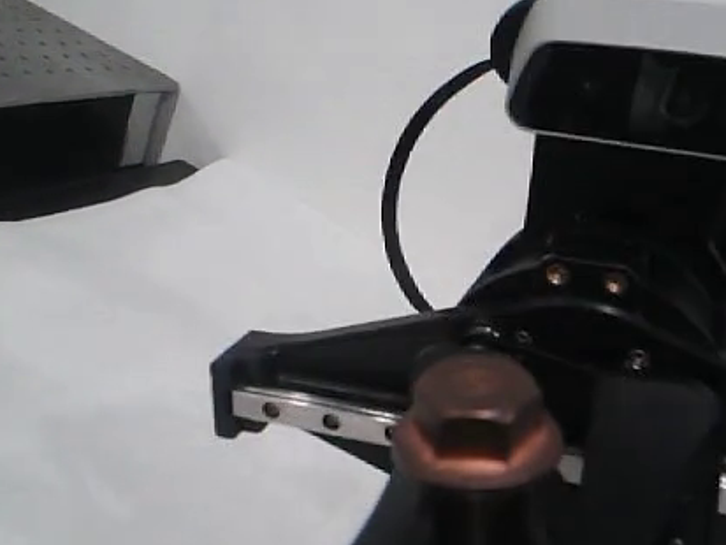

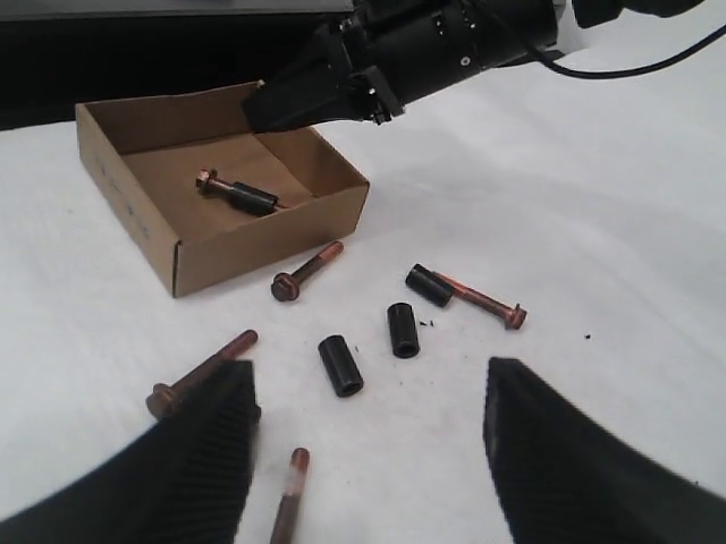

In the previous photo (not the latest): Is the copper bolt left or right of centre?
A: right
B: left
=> A
